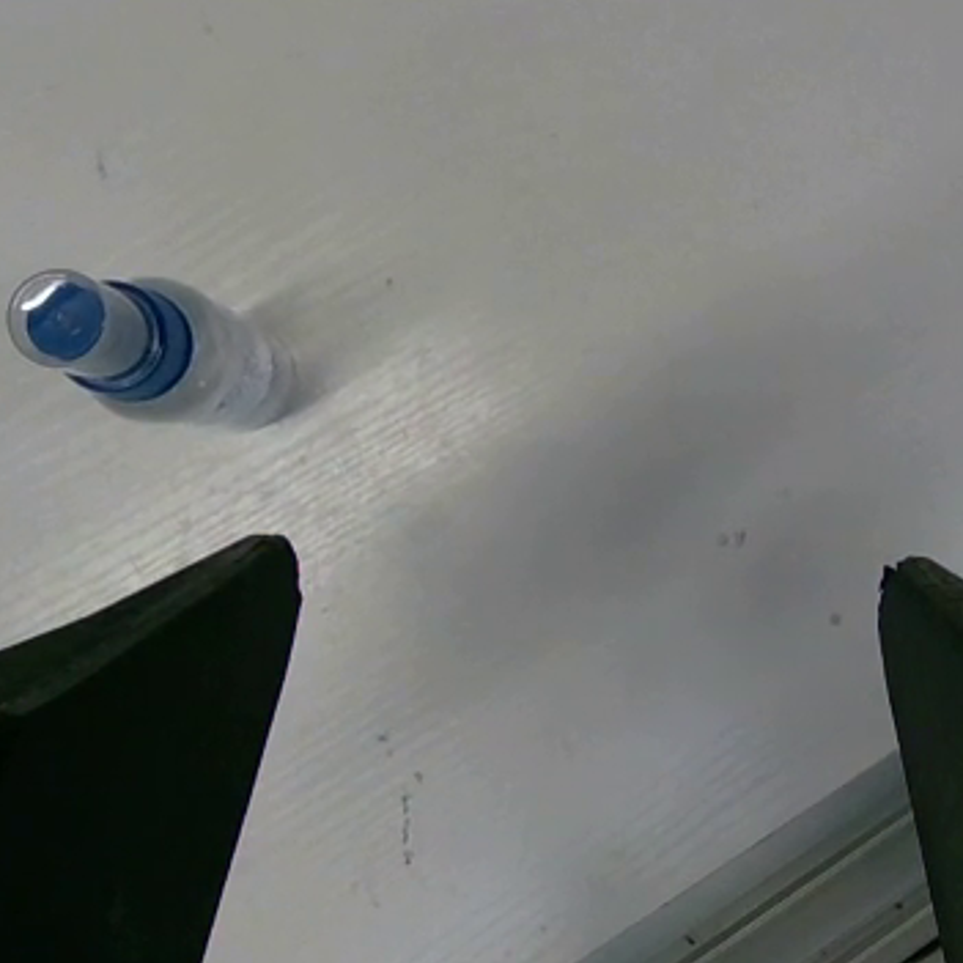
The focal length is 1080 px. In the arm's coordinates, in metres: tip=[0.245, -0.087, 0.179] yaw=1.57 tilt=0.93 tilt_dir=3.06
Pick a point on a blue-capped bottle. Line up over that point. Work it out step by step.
Blue-capped bottle: at (160, 341)
Where the gripper would land: (542, 534)
Offset right in the image ≈ -0.077 m
Offset up in the image ≈ 0.039 m
Image right, in the arm's axes = (cos(yaw), sin(yaw)) = (cos(1.57), sin(1.57)) = (0.001, 1.000)
Image up, in the arm's axes = (-sin(yaw), cos(yaw)) = (-1.000, 0.001)
Move = offset right · image right + offset up · image up = -0.077 · (0.001, 1.000) + 0.039 · (-1.000, 0.001) = (-0.039, -0.077) m
Target = tip + move = (0.245, -0.087) + (-0.039, -0.077) = (0.206, -0.164) m
Length of the move = √((-0.039)² + (-0.077)²) = 0.086 m
Lined up to begin with (within 0.02 m)? 0.086 ≥ 0.02, so no
